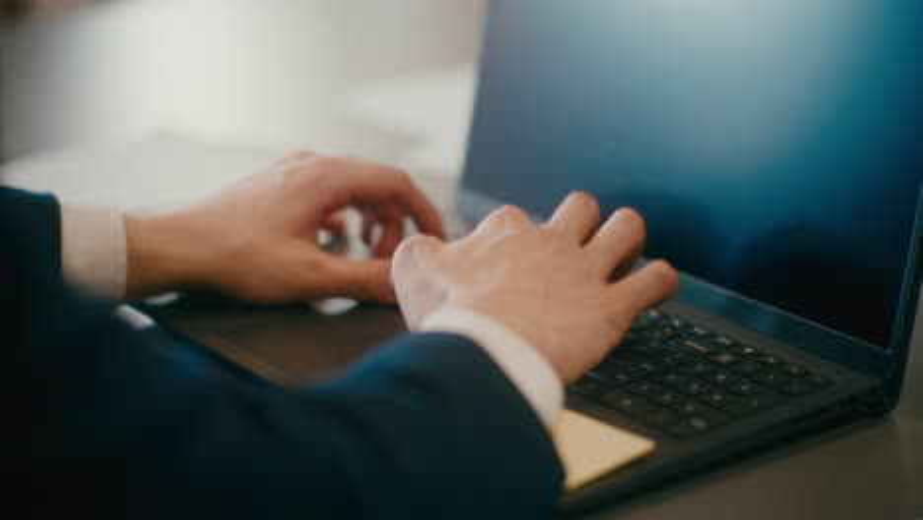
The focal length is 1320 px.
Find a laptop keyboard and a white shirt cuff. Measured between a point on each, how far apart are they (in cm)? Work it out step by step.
Laptop keyboard: pixel (691, 377), depth ~ 61.9 cm
White shirt cuff: pixel (505, 357), depth ~ 54.5 cm
Gap across the image ~ 9.0 cm
Depth gap = 61.9 - 54.5 = 7.4 cm
Straight-line distance = sqrt(gap across the image**2 + depth gap**2) = sqrt(9.0**2 + 7.4**2) = 11.7 cm
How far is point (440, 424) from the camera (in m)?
0.497
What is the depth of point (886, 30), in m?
0.631
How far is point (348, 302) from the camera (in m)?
0.736
